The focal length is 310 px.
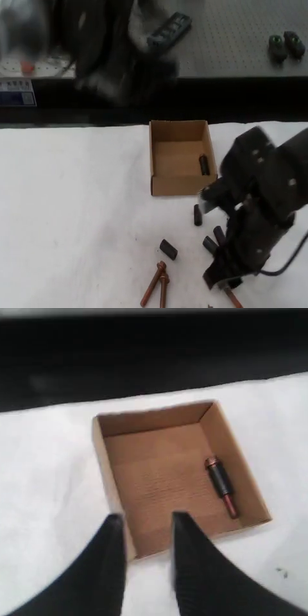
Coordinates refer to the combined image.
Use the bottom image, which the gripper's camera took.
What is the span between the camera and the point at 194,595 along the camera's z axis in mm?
82

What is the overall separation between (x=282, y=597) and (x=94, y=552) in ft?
0.957

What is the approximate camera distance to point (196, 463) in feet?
1.153

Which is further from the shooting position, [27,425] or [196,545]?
[27,425]

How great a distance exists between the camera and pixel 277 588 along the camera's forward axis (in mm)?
322

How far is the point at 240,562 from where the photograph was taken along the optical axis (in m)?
0.324

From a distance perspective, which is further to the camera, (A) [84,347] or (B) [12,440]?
(A) [84,347]

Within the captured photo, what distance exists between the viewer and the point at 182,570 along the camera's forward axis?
99mm

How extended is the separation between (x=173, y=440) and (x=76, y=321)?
0.654 feet

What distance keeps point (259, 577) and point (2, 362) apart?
36.5cm

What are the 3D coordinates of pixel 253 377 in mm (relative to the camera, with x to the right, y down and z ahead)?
(132, -113, 423)

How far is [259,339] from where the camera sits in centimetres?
44.6

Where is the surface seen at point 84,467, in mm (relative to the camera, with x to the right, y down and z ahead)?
(-73, 6, 327)

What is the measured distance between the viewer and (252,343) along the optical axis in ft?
1.450

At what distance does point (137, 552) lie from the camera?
0.307m

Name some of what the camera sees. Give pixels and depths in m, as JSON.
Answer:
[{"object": "cardboard box", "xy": [151, 423], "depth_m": 0.348}]

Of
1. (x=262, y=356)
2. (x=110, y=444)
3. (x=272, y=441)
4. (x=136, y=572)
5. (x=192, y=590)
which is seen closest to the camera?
(x=192, y=590)

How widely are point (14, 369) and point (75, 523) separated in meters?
0.196
